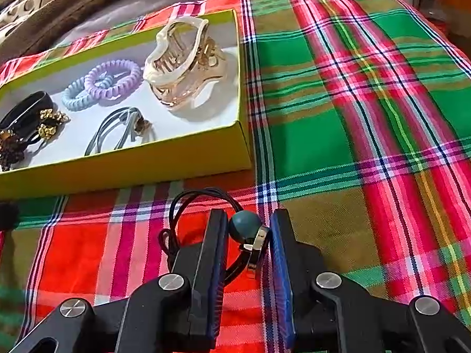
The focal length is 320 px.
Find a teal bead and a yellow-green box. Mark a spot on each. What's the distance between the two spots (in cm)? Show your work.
Teal bead: pixel (243, 225), depth ≈ 11.6 cm
Yellow-green box: pixel (220, 145), depth ≈ 15.9 cm
Difference in the image plane ≈ 3.1 cm
Depth difference = 15.9 − 11.6 = 4.3 cm
Total distance = √(difference in the image plane² + depth difference²) = √(3.1² + 4.3²) = 5.3 cm
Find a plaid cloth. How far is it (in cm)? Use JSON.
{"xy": [394, 159], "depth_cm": 15.8}
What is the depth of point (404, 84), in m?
0.195
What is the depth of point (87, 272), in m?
0.146
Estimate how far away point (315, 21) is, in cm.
27.8
